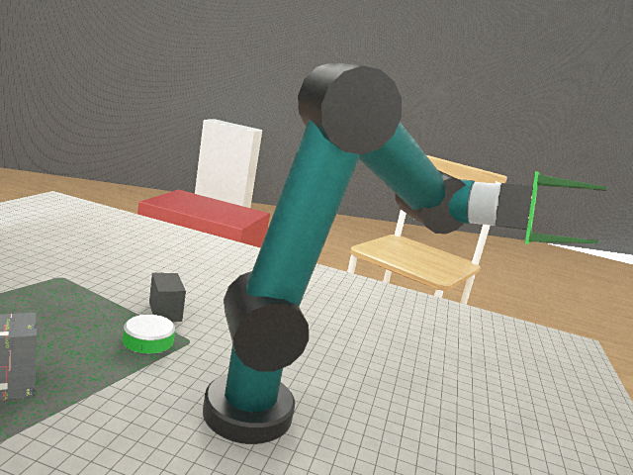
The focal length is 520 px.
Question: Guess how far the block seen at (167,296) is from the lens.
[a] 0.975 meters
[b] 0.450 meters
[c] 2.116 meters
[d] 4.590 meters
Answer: a

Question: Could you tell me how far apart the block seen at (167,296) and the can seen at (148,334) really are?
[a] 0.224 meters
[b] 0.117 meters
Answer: b

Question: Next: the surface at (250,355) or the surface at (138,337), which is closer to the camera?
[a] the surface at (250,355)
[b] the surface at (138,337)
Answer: a

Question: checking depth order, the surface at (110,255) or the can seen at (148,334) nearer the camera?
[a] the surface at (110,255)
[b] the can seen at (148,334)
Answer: b

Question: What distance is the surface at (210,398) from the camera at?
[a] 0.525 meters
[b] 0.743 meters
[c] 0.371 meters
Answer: b

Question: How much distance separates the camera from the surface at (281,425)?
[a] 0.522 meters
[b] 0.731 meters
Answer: b

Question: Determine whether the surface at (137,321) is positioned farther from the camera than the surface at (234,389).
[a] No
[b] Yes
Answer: b

